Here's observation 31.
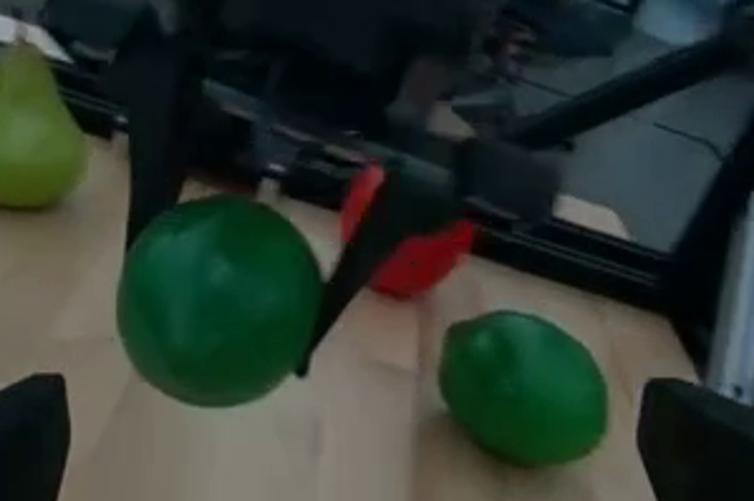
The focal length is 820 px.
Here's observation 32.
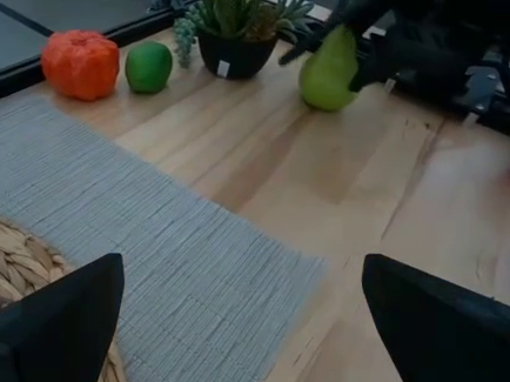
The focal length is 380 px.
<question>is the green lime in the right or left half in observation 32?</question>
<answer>left</answer>
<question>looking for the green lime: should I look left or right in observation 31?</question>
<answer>right</answer>
